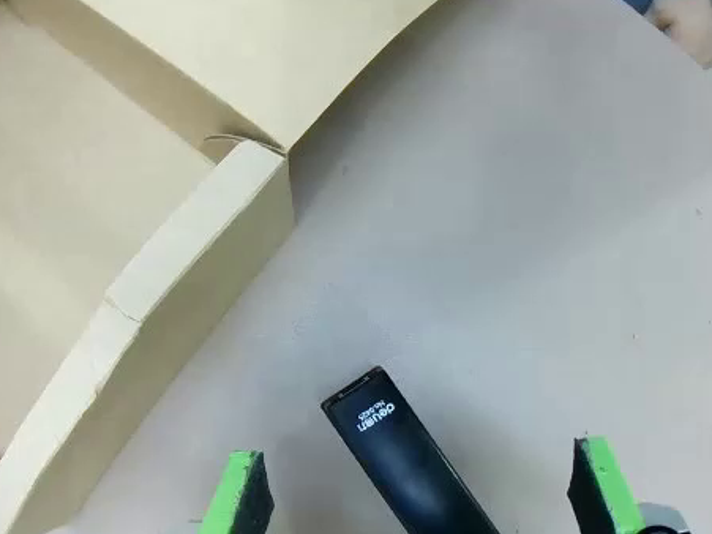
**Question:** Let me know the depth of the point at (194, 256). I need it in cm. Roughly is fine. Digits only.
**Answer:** 18

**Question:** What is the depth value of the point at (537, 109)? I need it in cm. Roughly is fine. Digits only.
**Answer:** 29

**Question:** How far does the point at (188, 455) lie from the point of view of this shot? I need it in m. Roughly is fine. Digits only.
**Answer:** 0.24

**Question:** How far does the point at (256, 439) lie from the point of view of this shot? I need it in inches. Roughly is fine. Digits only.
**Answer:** 10

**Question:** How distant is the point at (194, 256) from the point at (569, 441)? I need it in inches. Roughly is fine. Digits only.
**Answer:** 8

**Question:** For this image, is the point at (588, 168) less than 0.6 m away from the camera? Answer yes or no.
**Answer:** yes

